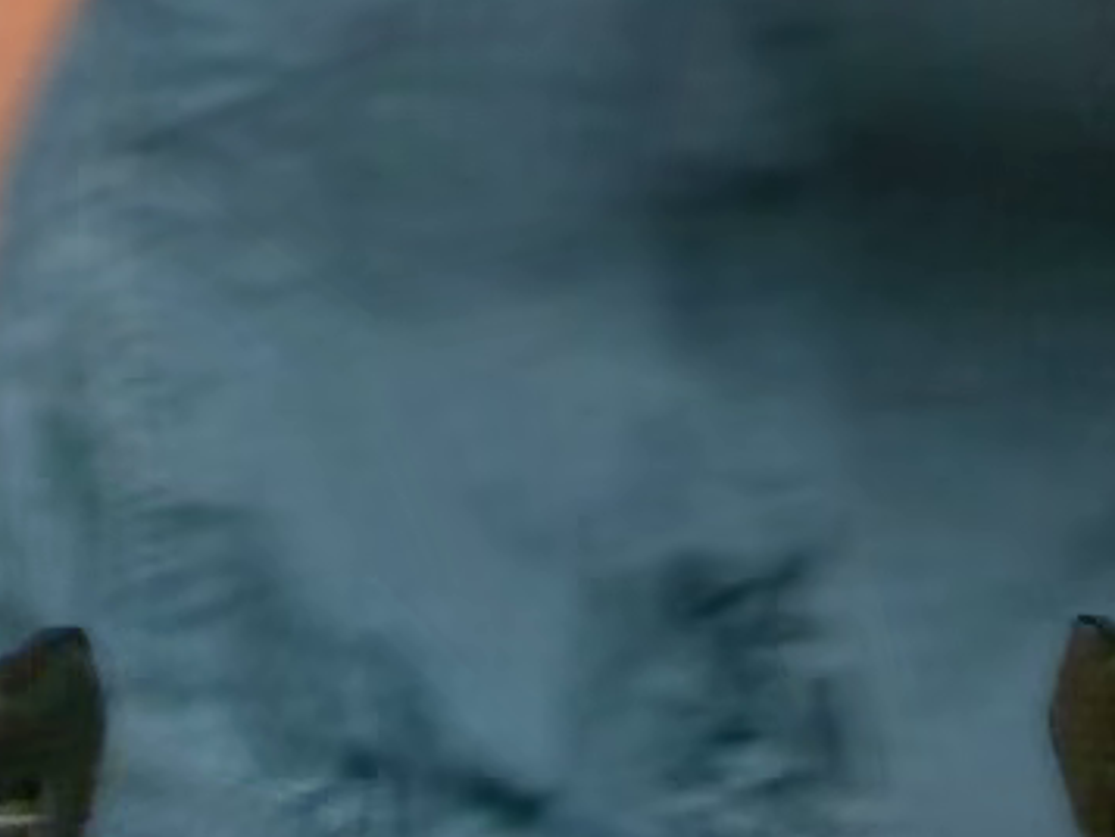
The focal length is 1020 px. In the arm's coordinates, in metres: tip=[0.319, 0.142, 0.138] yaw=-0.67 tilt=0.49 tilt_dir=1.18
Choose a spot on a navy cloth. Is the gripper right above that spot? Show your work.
Navy cloth: at (754, 260)
Where the gripper would land: (662, 512)
Error right in the picture ≈ 0.022 m
Error up in the picture ≈ 0.059 m
Picture right, in the arm's axes = (cos(yaw), sin(yaw)) = (cos(-0.67), sin(-0.67)) = (0.784, -0.621)
Picture up, in the arm's axes = (-sin(yaw), cos(yaw)) = (0.621, 0.784)
Move = error right × picture right + error up × picture up = 0.022 × (0.784, -0.621) + 0.059 × (0.621, 0.784) = (0.054, 0.033) m
New position = tip + move = (0.319, 0.142) + (0.054, 0.033) = (0.373, 0.175) m
Length of the move = √(0.054² + 0.033²) = 0.063 m
Lined up (within 0.02 m)? 0.063 ≥ 0.02, so no
